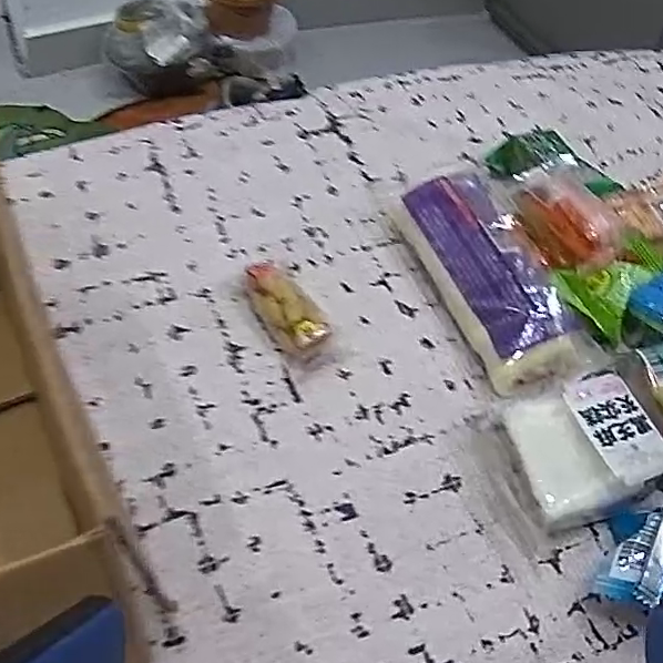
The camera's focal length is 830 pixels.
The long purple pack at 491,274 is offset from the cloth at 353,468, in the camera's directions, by 6 centimeters to the right, 8 centimeters up and 3 centimeters forward.
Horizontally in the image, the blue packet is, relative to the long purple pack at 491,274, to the right.
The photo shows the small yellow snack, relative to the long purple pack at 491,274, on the left.
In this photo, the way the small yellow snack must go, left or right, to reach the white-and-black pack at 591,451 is right.
